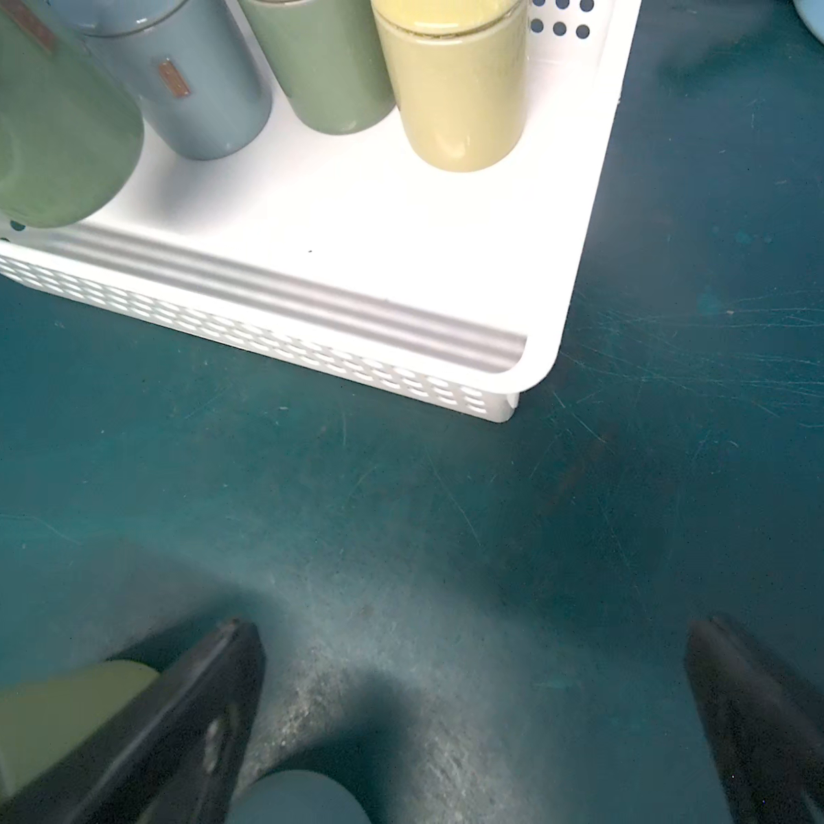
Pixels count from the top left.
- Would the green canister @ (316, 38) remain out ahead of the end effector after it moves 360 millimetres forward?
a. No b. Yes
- a
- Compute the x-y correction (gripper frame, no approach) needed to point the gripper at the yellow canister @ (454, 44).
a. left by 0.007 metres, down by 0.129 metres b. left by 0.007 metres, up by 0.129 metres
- b
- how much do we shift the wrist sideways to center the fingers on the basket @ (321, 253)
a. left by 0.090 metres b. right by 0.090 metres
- a
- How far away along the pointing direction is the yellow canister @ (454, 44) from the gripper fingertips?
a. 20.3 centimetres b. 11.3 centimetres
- a
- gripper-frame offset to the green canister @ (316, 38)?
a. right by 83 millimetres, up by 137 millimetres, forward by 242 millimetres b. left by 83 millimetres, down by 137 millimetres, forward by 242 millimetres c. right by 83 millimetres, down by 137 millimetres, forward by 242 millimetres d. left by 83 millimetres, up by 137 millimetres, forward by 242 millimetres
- d
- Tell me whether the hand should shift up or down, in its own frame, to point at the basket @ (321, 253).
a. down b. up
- b
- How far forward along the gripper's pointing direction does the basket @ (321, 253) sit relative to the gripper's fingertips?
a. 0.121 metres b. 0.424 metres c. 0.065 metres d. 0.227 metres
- d
